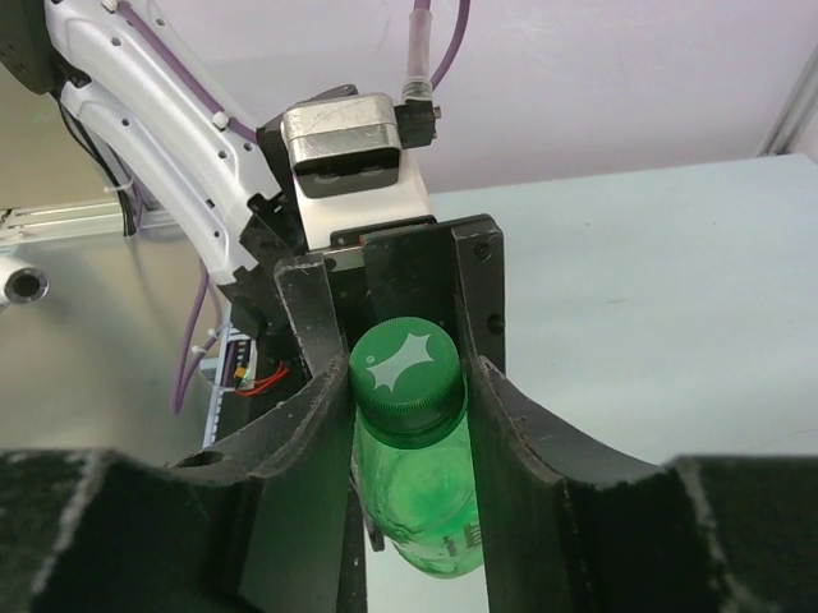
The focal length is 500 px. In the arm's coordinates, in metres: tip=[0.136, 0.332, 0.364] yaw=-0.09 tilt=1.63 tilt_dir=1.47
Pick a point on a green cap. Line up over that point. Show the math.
Green cap: pixel (404, 363)
Spot straight below the gripper: (410, 365)
Error right in the image ≈ -0.001 m
Error up in the image ≈ -0.011 m
Image right, in the arm's axes = (cos(yaw), sin(yaw)) = (cos(-0.09), sin(-0.09)) = (0.996, -0.090)
Image up, in the arm's axes = (-sin(yaw), cos(yaw)) = (0.090, 0.996)
Move = error right × image right + error up × image up = -0.001 × (0.996, -0.090) + (-0.011) × (0.090, 0.996) = (-0.002, -0.011) m
Target = tip + move = (0.136, 0.332) + (-0.002, -0.011) = (0.134, 0.321) m
Distance to move = √((-0.002)² + (-0.011)²) = 0.011 m
Lined up before the move (within 0.02 m)? 0.011 < 0.02, so yes
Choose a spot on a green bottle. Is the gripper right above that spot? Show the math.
Green bottle: pixel (416, 473)
Spot straight below the gripper: (410, 365)
Error right in the image ≈ 0.000 m
Error up in the image ≈ -0.023 m
Image right, in the arm's axes = (cos(yaw), sin(yaw)) = (cos(-0.09), sin(-0.09)) = (0.996, -0.090)
Image up, in the arm's axes = (-sin(yaw), cos(yaw)) = (0.090, 0.996)
Move = error right × image right + error up × image up = 0.000 × (0.996, -0.090) + (-0.023) × (0.090, 0.996) = (-0.002, -0.023) m
Target = tip + move = (0.136, 0.332) + (-0.002, -0.023) = (0.134, 0.309) m
Distance to move = √((-0.002)² + (-0.023)²) = 0.023 m
Lined up (within 0.02 m)? 0.023 ≥ 0.02, so no
